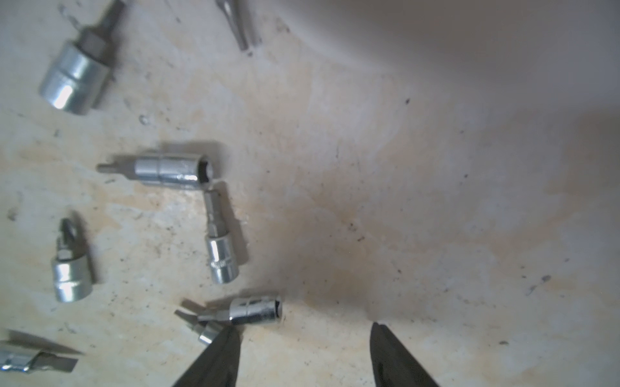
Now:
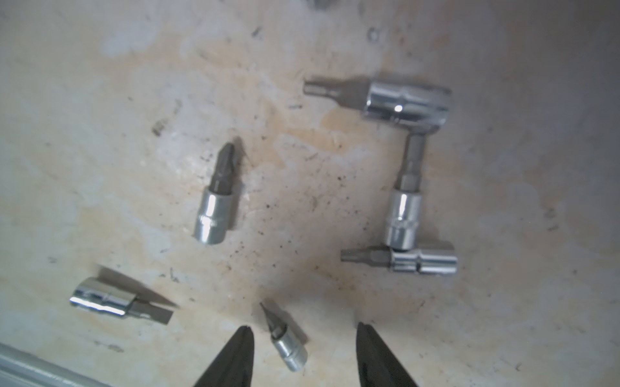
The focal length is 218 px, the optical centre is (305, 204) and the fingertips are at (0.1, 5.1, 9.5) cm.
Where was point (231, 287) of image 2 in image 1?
[121, 330]
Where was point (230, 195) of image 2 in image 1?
[80, 259]
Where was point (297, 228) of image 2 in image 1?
[153, 273]
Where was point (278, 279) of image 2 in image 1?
[156, 317]
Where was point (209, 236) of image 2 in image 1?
[74, 295]
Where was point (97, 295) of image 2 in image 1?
[3, 357]
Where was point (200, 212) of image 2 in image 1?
[55, 280]
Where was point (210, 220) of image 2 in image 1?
[69, 283]
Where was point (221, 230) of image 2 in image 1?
[87, 286]
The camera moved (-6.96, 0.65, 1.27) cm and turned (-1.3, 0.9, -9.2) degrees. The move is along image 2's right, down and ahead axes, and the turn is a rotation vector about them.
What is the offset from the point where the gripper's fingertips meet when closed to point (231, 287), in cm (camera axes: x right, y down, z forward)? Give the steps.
Match in image 1: (121, 330)
Lens distortion: small
Corrected for the turn = (121, 330) rotated by (1.3, -0.9, 9.2) degrees = (100, 294)
Parallax in x = 100 − 231 = -131 px
Pixels from centre = 100 − 305 = -205 px
Depth = (focal length × move right − pixels from centre × move ahead) / parallax = (218 × (-6.96) − (-205) × 1.27) / (-131) = (-1517.28 − (-260.35)) / (-131) = -1256.93 / (-131) = 9.6 cm
Right of the camera ≈ -3.3 cm
Down from the camera ≈ 3.4 cm
From the fingertips = (right, down, depth) − fingertips = (-3.3, 3.4, 9.6) − (0.1, 5.1, 9.5) = (-3.4, -1.7, 0.1) cm
Between the fingers? maybe
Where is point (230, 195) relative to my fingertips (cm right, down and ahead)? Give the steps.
Match in image 1: (80, 259)
Lens distortion: small
Corrected for the turn = (80, 259) rotated by (1.3, -0.9, 9.2) degrees = (68, 217)
Parallax in x = 68 − 230 = -162 px
Pixels from centre = 68 − 305 = -237 px
Depth = (focal length × move right − pixels from centre × move ahead) / parallax = (218 × (-6.96) − (-237) × 1.27) / (-162) = (-1517.28 − (-300.99)) / (-162) = -1216.29 / (-162) = 7.5 cm
Right of the camera = (x − centre x) × depth / focal length = (230 − 305) × 7.5 / 218 = -2.6 cm
Down from the camera = (y − centre y) × depth / focal length = (195 − 204) × 7.5 / 218 = -0.3 cm
From the fingertips = (right, down, depth) − fingertips = (-2.6, -0.3, 7.5) − (0.1, 5.1, 9.5) = (-2.7, -5.4, -2.0) cm
Between the fingers? no
